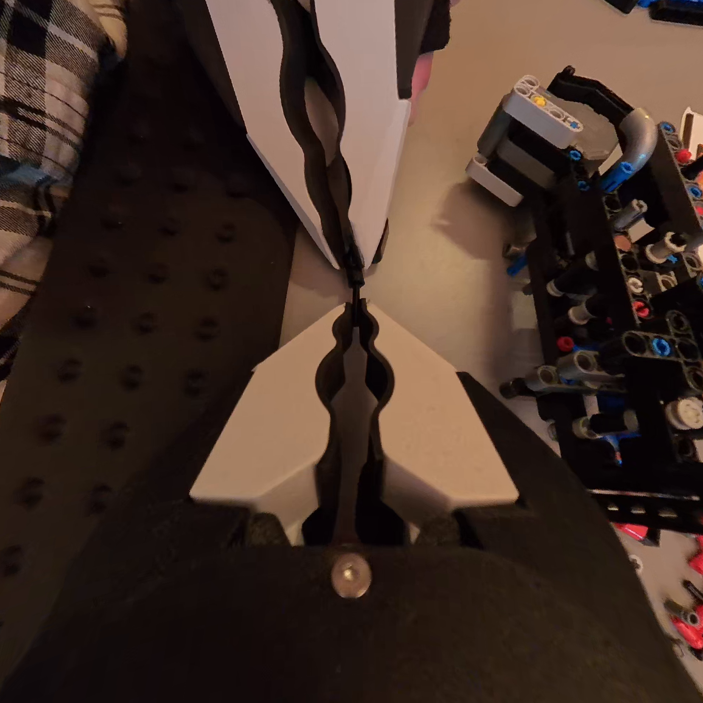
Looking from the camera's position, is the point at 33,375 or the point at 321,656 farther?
the point at 33,375

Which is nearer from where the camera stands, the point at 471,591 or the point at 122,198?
the point at 471,591

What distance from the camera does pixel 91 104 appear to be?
6.00 inches

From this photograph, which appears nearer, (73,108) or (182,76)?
(73,108)

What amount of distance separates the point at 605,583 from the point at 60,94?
0.21 metres

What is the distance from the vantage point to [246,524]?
0.06m

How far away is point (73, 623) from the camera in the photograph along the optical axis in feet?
0.16

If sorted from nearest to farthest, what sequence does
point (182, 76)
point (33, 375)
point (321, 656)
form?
point (321, 656) → point (33, 375) → point (182, 76)

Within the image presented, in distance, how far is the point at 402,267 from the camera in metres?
0.17

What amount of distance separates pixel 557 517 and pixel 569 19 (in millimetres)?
294

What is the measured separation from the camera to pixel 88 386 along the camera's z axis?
13.0 cm

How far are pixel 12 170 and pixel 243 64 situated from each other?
0.09 metres

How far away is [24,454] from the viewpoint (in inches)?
4.89

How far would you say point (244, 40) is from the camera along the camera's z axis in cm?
11.3

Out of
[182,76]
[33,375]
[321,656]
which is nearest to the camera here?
[321,656]

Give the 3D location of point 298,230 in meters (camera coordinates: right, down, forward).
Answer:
(-0.026, -0.061, 0.168)

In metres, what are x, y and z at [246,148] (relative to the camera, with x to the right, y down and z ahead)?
(-0.048, -0.093, 0.153)

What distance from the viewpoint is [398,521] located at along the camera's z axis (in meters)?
0.14

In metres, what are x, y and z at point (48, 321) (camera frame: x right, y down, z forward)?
(-0.117, -0.012, 0.133)

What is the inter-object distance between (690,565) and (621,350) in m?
0.13

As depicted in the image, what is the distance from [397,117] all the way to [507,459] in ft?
0.36

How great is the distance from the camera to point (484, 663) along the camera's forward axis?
0.141 feet
